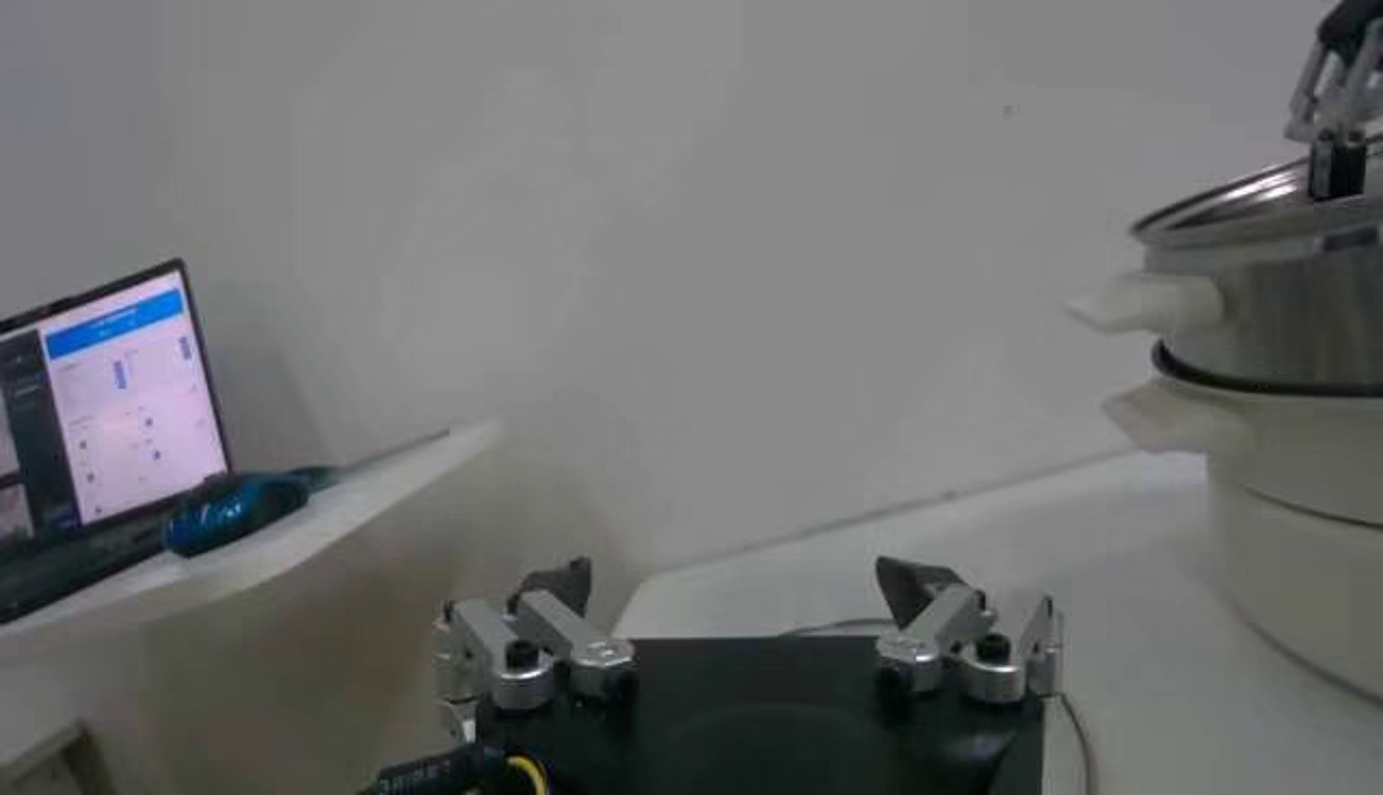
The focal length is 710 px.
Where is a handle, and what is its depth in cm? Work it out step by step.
Location: (1174, 420)
Opposite edges: (1107, 412), (1247, 421)
Size in the image = sqrt((1247 - 1107)**2 + (421 - 412)**2) = 140 px
Real size ~ 6.9 cm
Depth = focal length * real size / size in the image = 710 * 6.9 / 140 = 35.0 cm
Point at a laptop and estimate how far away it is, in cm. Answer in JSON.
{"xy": [113, 439], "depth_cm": 74.4}
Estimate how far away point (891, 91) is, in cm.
62.4
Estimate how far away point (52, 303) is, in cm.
76.5
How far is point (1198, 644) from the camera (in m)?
0.37
